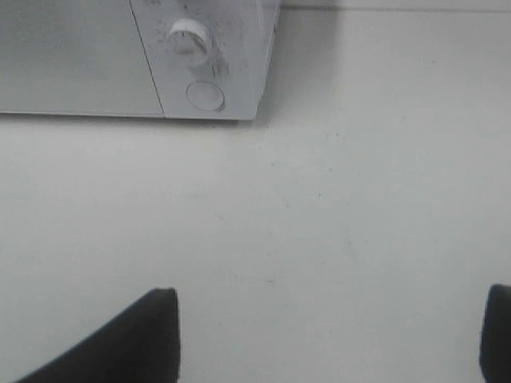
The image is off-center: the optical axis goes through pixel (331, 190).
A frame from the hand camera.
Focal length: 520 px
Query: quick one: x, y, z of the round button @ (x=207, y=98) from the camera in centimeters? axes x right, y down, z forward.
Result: (-12.1, -8.8, 51.3)
